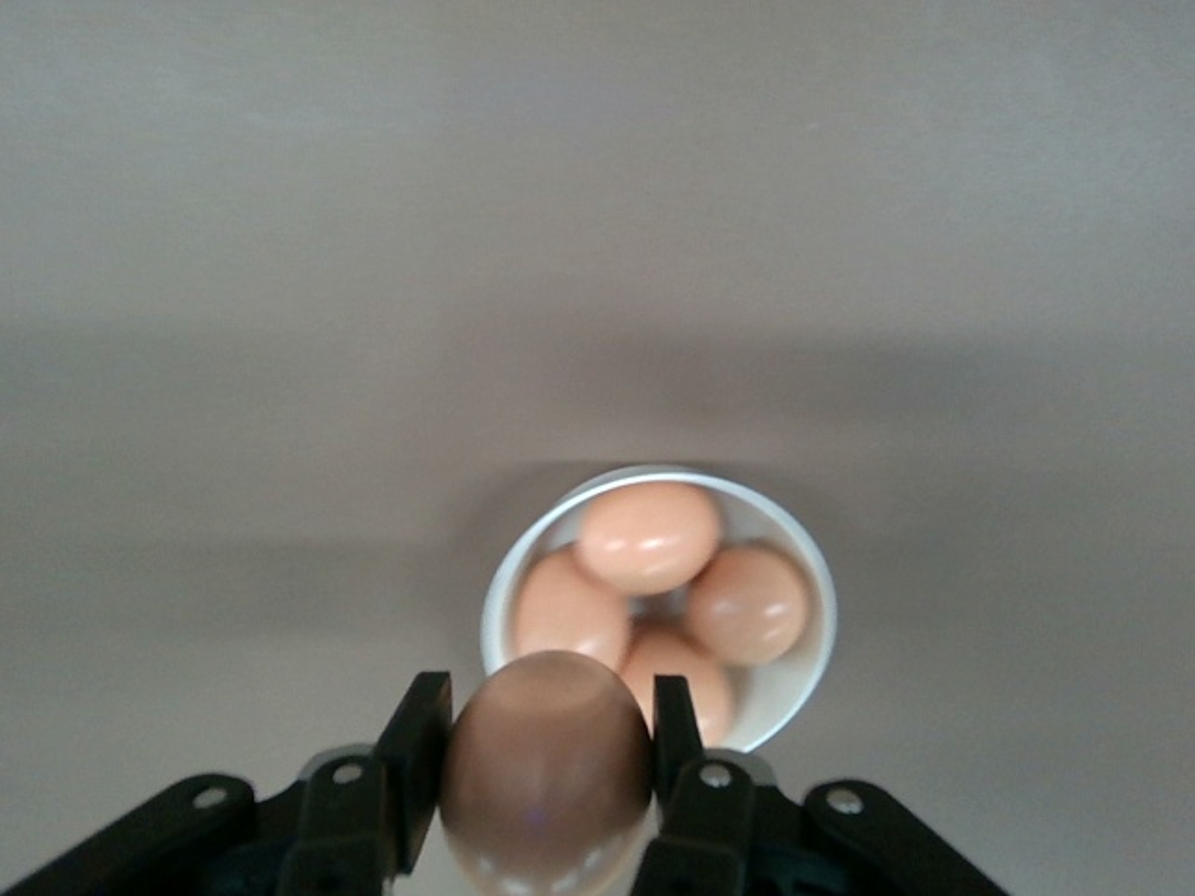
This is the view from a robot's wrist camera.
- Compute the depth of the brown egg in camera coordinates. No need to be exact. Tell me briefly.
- Depth: 5 inches.
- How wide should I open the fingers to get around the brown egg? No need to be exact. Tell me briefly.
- Close to 2 inches.
